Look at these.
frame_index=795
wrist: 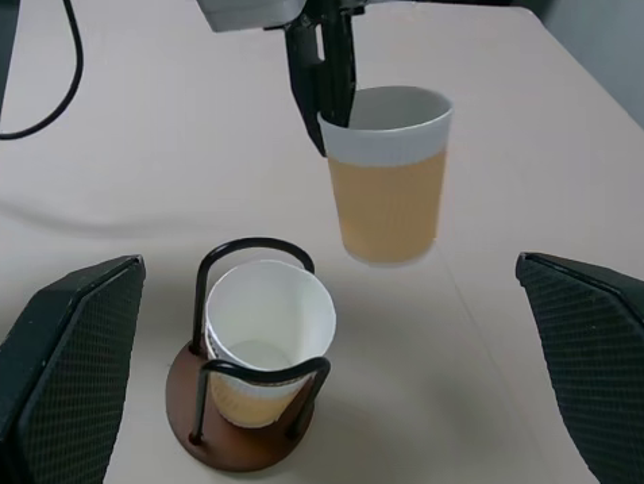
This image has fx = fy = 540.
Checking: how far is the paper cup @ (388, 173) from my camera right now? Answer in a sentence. I'd estimate 275 millimeters.
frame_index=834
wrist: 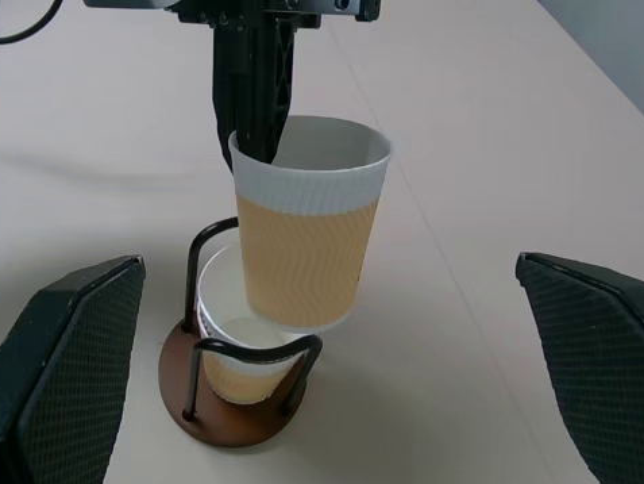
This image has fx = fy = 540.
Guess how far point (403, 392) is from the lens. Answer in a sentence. That's 393 millimeters.
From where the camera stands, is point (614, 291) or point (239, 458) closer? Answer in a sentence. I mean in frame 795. Point (614, 291) is nearer the lens.
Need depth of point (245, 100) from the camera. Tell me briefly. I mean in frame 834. Roughly 226 millimeters from the viewpoint.
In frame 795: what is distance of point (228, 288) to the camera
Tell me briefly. Depth: 306 millimeters.
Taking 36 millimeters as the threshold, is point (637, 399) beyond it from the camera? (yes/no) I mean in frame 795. yes
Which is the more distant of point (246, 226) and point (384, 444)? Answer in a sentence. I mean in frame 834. It's point (384, 444).
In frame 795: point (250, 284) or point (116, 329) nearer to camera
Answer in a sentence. Point (116, 329) is the nearer one.
